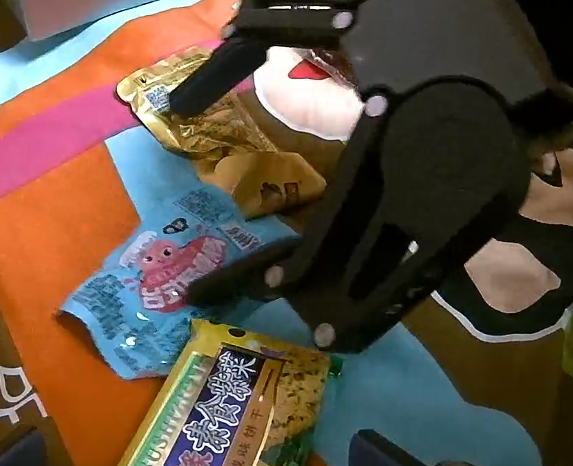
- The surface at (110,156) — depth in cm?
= 22.9
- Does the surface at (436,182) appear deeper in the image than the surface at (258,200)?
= nope
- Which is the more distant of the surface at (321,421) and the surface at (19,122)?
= surface at (19,122)
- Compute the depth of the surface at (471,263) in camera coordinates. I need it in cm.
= 22.9
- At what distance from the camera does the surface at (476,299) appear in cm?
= 21.7
